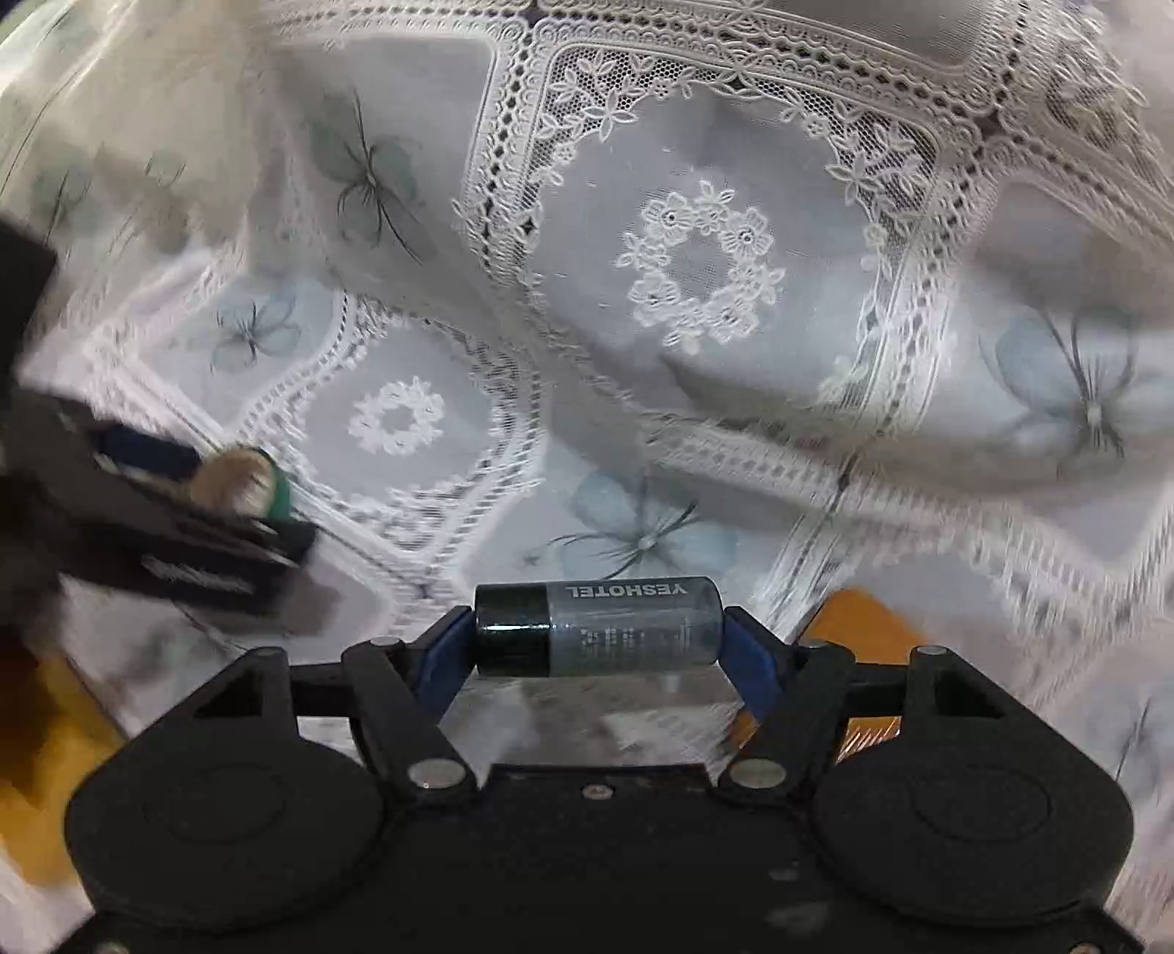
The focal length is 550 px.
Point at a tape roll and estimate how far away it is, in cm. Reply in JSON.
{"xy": [243, 485], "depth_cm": 19.9}
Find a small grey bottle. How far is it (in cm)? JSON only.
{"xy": [599, 628], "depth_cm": 12.4}
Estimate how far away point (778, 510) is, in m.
0.191
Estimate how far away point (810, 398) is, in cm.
14.6
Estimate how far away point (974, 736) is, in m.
0.054
